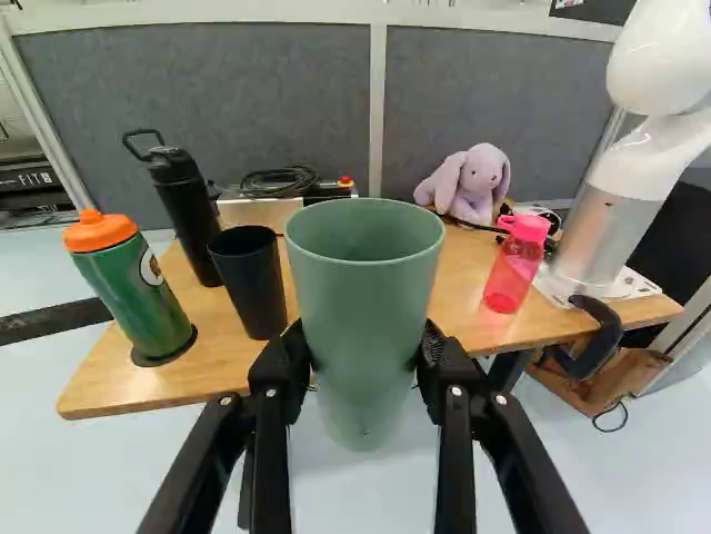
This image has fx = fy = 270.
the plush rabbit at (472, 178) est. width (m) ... 0.206
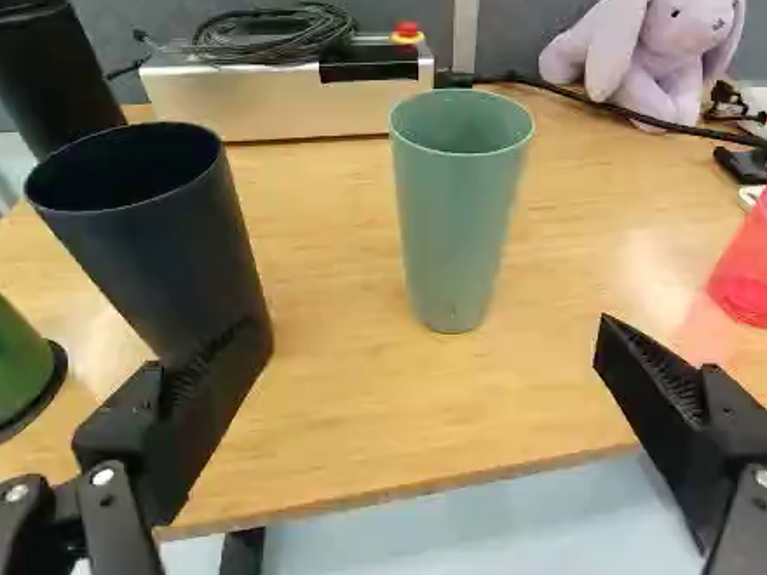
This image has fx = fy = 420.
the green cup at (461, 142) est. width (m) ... 0.070
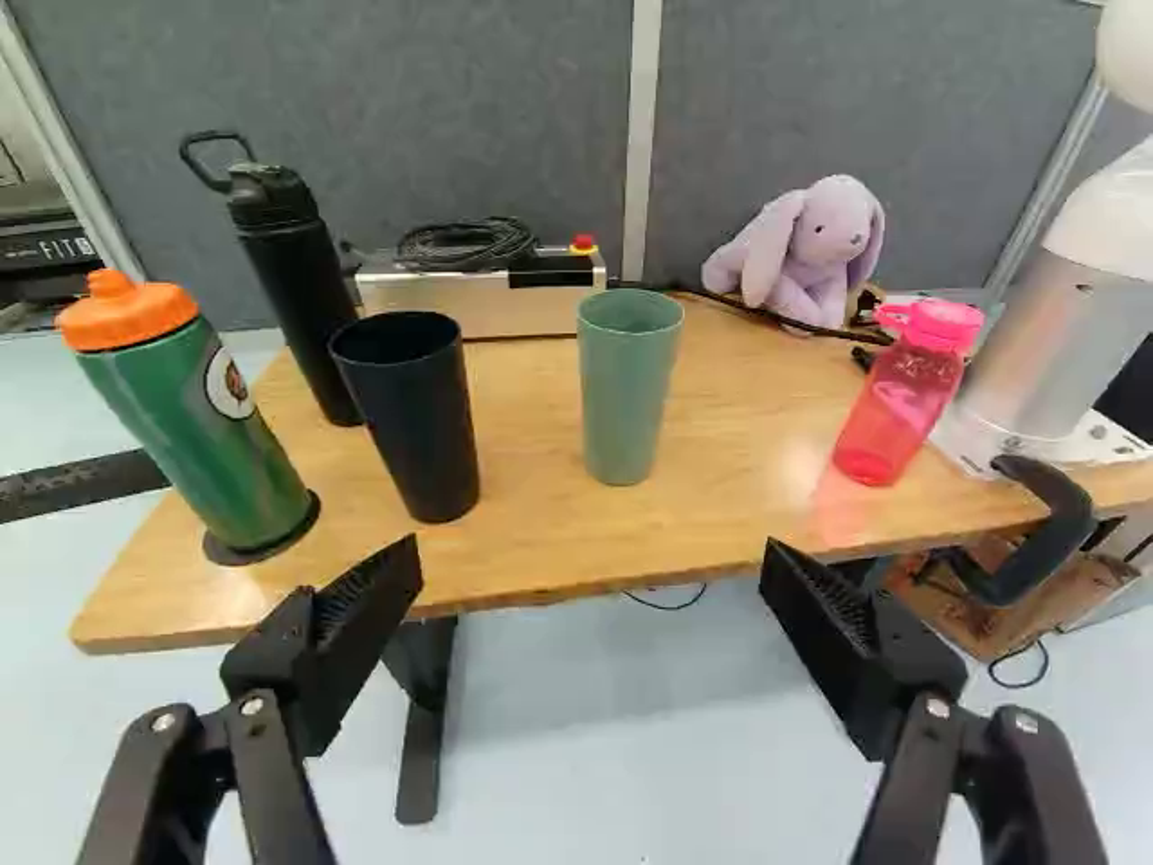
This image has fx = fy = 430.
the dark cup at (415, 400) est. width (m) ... 0.075
